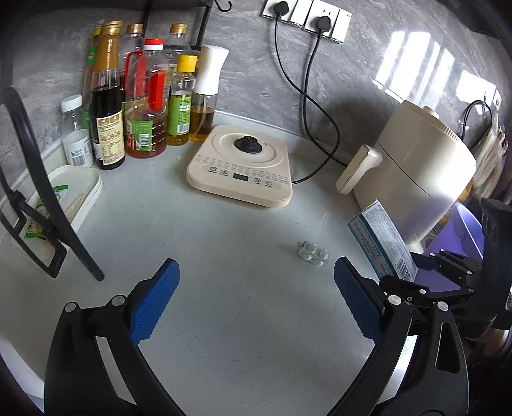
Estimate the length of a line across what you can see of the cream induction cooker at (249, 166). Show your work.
Real span: about 16.9 cm
Edge pixels: (195, 153), (290, 176)
Span in the image = sqrt((290 - 195)^2 + (176 - 153)^2) = 98 px
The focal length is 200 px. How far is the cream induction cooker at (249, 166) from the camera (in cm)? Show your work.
Distance = focal length * real span / span in the image = 200 * 16.9 / 98 = 34.5 cm
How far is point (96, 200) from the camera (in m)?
0.221
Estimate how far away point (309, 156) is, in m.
0.467
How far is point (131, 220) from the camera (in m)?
0.221
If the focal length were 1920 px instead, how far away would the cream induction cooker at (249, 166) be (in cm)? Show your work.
Distance = focal length * real span / span in the image = 1920 * 16.9 / 98 = 331.1 cm
